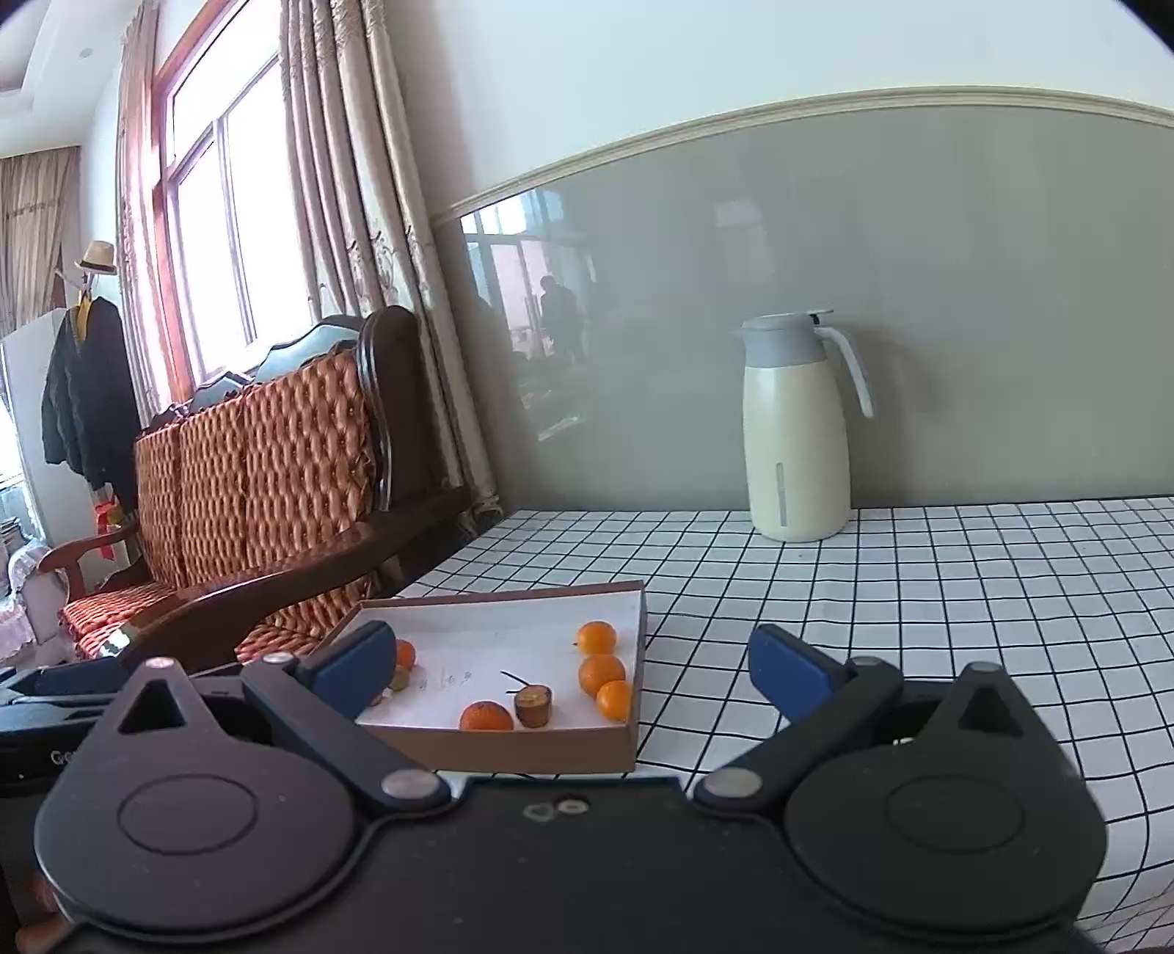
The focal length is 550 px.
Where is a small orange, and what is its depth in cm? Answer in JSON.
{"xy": [596, 671], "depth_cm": 43.7}
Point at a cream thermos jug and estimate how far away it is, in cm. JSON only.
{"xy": [792, 415], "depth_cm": 59.5}
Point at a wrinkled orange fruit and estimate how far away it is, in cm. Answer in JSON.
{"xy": [478, 717], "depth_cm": 40.0}
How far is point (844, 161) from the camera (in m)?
0.560
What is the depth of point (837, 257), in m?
0.618
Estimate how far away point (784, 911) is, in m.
0.037
